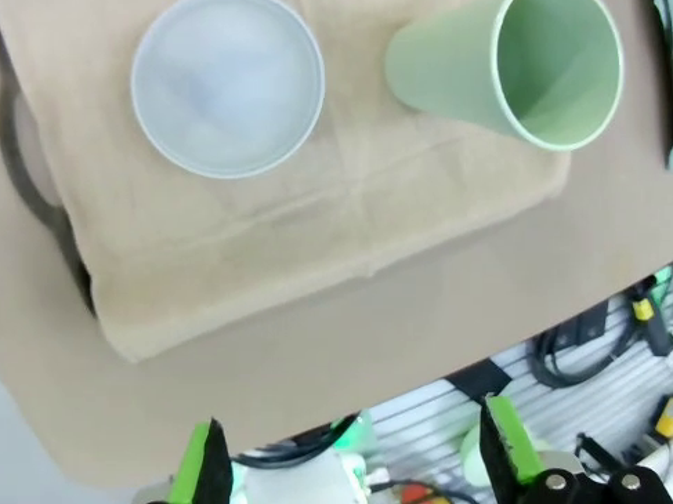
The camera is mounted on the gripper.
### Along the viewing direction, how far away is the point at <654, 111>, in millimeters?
517 millimeters

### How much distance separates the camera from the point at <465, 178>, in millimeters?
424 millimeters

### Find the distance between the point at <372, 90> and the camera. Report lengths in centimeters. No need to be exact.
37 centimeters

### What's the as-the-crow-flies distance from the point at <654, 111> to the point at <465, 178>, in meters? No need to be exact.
0.32 meters

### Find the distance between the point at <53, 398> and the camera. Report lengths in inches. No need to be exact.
14 inches

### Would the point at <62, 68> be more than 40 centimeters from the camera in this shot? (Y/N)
N

